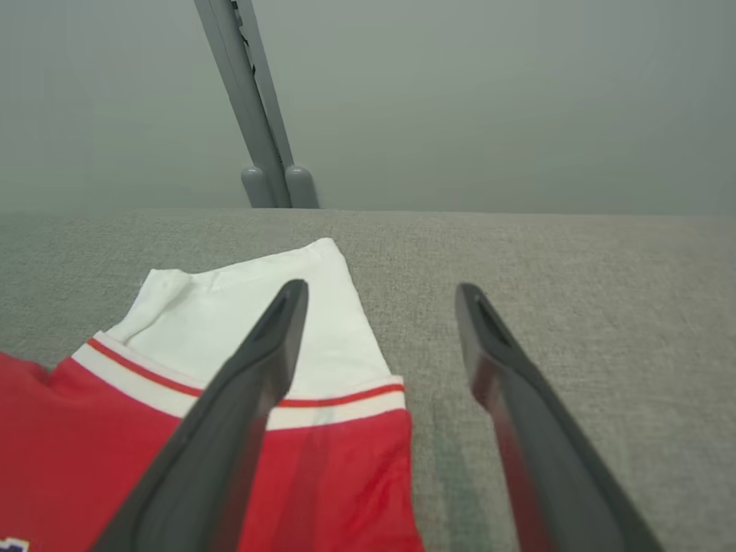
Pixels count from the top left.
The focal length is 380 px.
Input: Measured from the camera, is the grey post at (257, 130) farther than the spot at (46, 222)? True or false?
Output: True
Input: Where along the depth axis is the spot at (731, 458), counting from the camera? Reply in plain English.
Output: Roughly 13.4 centimeters from the viewpoint.
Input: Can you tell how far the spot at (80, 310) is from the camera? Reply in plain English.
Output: 22.0 centimeters from the camera.
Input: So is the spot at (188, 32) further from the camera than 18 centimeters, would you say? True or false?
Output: True
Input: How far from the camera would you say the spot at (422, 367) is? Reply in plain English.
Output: Close to 17.3 centimeters.
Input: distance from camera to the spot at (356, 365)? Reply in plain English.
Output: Estimated at 17.2 centimeters.
